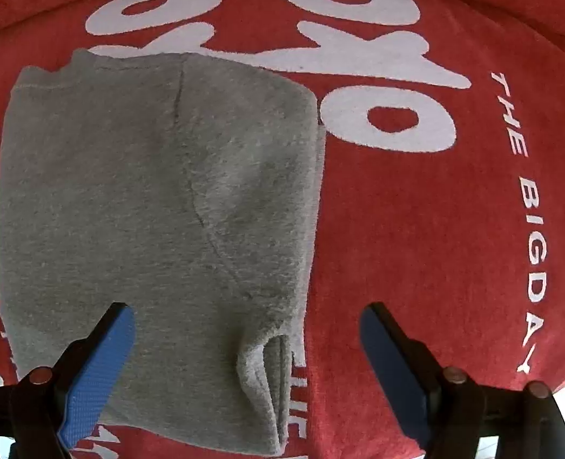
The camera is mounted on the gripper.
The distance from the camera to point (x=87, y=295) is 182 millimeters.
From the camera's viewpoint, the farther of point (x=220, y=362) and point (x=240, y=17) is point (x=240, y=17).
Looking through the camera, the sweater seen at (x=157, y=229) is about 192 millimeters away.
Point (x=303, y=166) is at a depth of 208 millimeters.
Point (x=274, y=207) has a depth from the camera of 201 millimeters.
